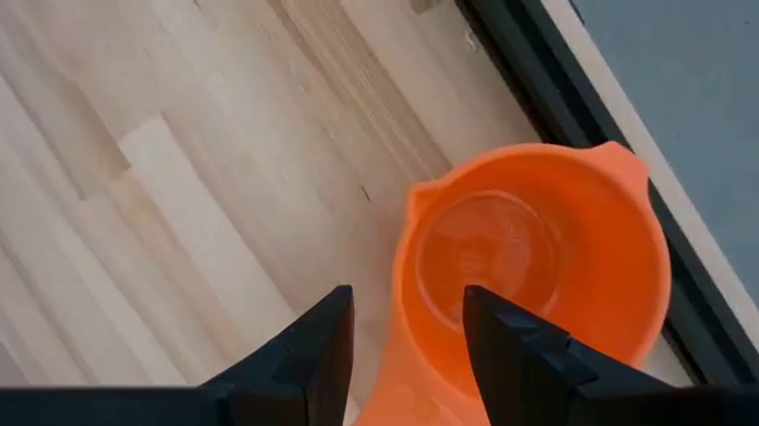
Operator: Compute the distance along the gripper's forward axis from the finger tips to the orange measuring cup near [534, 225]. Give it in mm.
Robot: About 68 millimetres, forward only.
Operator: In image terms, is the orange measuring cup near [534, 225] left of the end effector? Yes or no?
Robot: no
